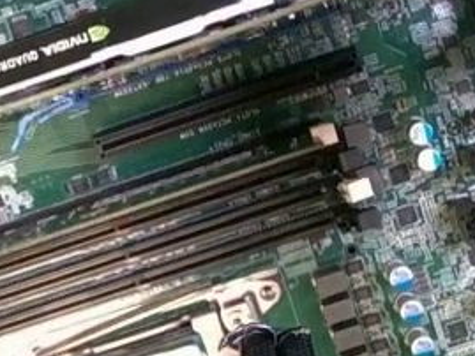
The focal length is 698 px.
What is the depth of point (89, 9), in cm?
22.8
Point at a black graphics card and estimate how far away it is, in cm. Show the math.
Pixel: (82, 53)
Edge pixels: (83, 16), (98, 62)
Apparent size = sqrt((98 - 83)^2 + (62 - 16)^2) = 48 px
Real size ≈ 1.1 cm
Distance = focal length * real size / apparent size = 698 * 1.1 / 48 = 16.0 cm
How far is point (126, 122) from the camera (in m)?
0.228
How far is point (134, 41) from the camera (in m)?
0.159
